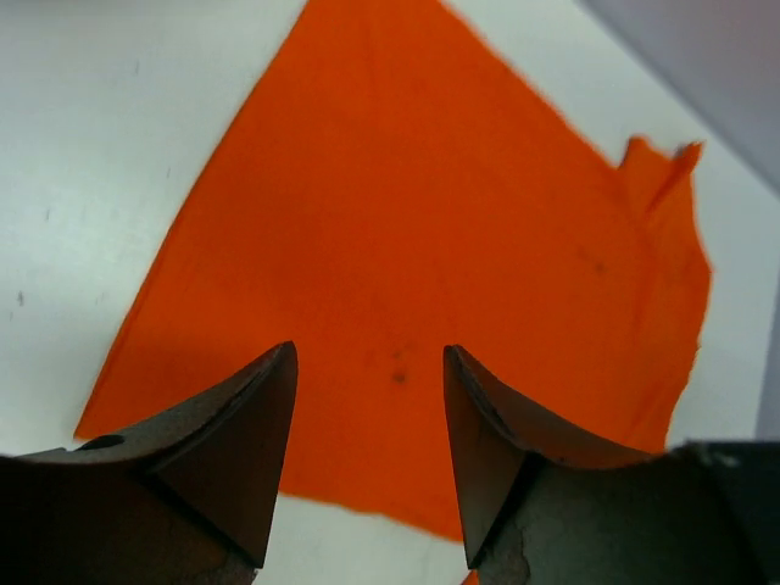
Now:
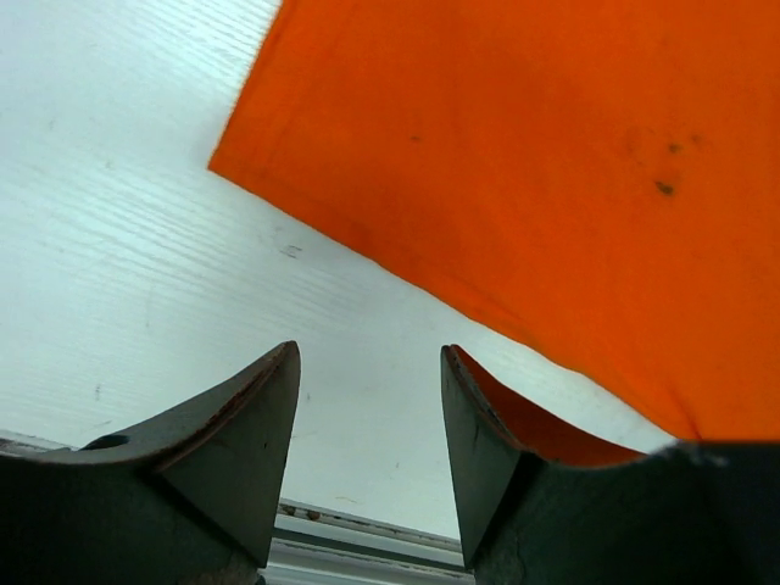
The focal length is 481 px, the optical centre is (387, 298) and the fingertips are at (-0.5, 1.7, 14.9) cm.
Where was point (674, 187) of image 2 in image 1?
[405, 377]
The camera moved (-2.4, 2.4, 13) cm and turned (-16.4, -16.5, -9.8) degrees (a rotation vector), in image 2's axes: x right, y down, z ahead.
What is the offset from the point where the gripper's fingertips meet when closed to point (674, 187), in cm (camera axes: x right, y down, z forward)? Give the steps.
Match in image 1: (405, 377)
Lens distortion: small
Without the rotation = (405, 377) rotated by (16.4, 16.5, 9.8) degrees = (546, 253)
Disparity in x = 546 - 674 = -128 px
Pixels from centre = 546 - 387 = 159 px
Depth = (focal length * move right - pixels from centre * move ahead) / disparity = (481 * (-2.4) - 159 * 13) / (-128) = (-1154.4 - 2067) / (-128) = -3221.4 / (-128) = 25.2 cm
Right of the camera ~ 15.2 cm
Down from the camera ~ -5.9 cm
From the fingertips = (right, down, depth) - fingertips = (15.2, -5.9, 25.2) - (-0.5, 1.7, 14.9) = (15.7, -7.6, 10.3) cm
Would closing now pinch that exact spot? no
